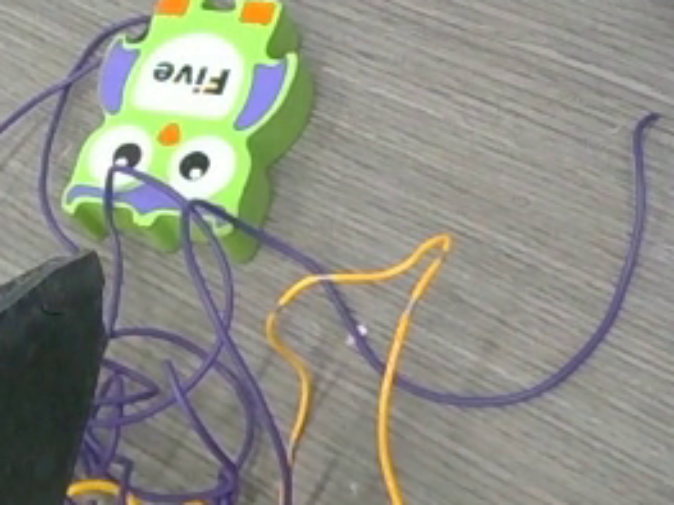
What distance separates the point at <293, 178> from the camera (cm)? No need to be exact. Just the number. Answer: 30
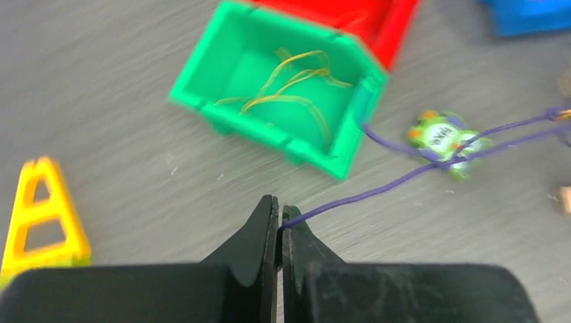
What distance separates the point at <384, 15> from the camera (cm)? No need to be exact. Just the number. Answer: 42
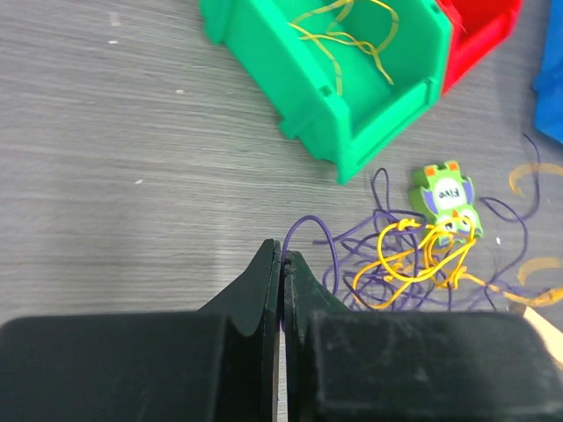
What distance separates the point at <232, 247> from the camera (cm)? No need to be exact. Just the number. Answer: 27
